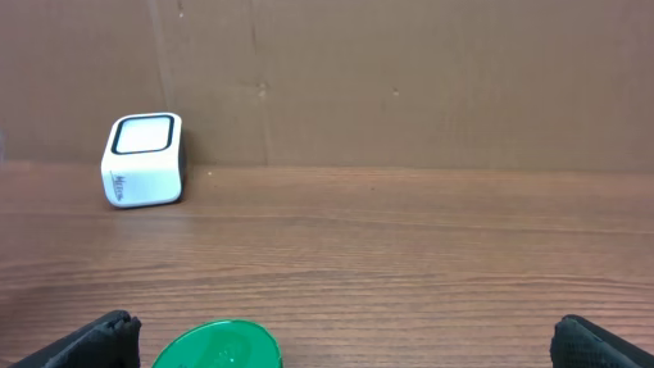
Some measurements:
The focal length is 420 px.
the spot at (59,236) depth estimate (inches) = 19.2
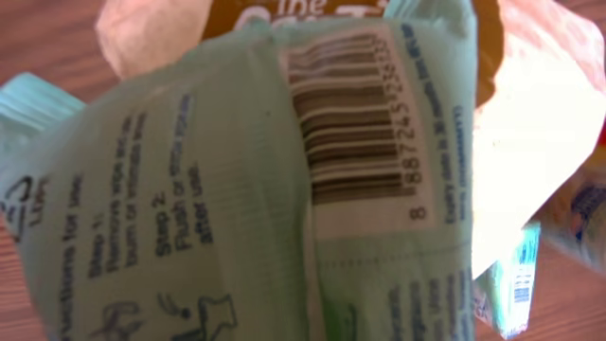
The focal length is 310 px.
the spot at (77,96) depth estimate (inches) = 7.0
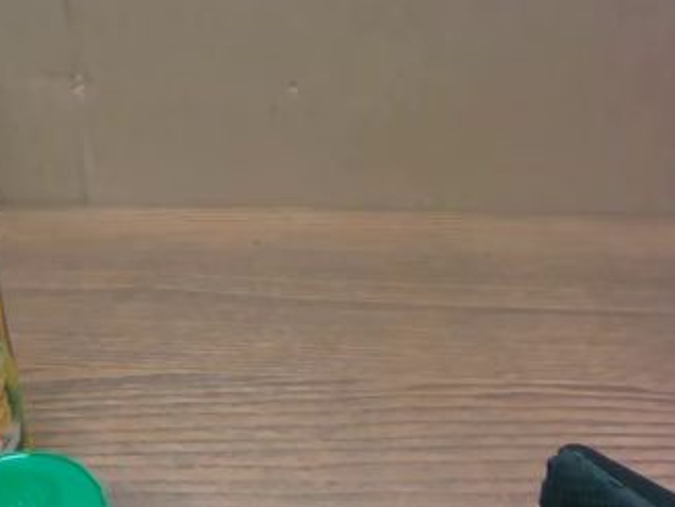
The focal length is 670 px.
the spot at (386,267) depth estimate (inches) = 21.4
